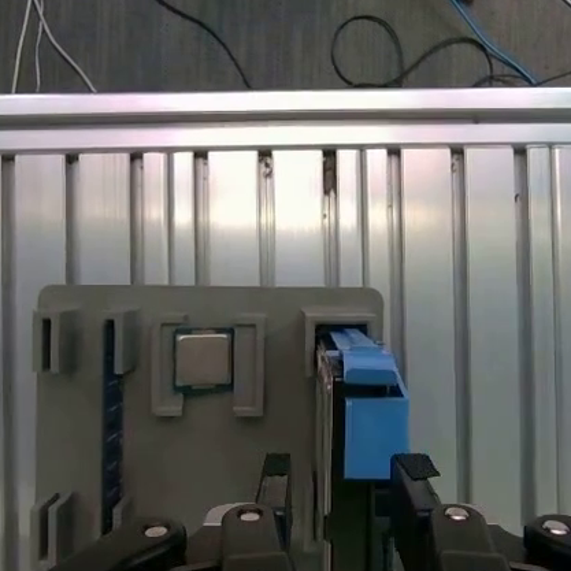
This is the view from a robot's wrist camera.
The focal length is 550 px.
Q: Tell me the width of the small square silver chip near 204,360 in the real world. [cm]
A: About 3.2 cm, judging by the image.
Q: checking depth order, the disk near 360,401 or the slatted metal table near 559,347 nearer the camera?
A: The disk is nearer the lens.
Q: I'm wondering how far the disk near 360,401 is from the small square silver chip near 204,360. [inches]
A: Close to 6.3 in.
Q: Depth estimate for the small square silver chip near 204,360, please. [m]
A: Approximately 0.316 m.
